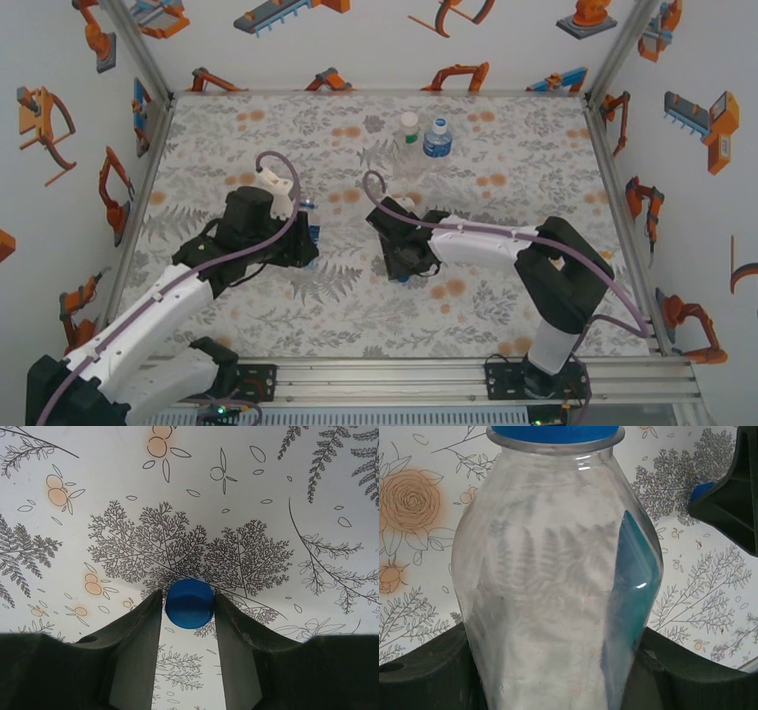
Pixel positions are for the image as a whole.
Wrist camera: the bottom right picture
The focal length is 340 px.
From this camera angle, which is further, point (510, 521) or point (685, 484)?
point (685, 484)

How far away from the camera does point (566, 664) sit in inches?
3.38

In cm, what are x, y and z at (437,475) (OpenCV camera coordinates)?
(-9.3, -6.6, 23.3)

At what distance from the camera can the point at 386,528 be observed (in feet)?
0.740

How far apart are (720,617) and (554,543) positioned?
0.303 metres

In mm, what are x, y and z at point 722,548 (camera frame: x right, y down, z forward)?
(146, -18, 325)

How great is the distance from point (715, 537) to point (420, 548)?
10.20 inches

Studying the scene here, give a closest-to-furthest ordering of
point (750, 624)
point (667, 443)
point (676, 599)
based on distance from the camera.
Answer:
1. point (667, 443)
2. point (676, 599)
3. point (750, 624)

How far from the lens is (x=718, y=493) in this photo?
255 mm

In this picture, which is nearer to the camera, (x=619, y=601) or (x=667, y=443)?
(x=619, y=601)

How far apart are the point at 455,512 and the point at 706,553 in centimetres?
22.7

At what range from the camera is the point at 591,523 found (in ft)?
0.251

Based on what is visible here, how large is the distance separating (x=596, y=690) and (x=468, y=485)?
0.193 meters

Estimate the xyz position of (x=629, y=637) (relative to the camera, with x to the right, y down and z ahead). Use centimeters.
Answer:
(1.6, 1.8, 8.9)

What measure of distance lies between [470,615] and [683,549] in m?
0.260

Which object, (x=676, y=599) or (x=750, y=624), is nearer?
(x=676, y=599)

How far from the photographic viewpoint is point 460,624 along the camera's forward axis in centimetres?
10.3

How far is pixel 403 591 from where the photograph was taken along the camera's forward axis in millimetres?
233

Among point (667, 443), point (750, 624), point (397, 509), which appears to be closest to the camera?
point (397, 509)

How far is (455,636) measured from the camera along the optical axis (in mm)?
94

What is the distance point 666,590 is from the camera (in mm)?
308

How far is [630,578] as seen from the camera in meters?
0.082

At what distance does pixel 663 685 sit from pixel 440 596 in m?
0.204
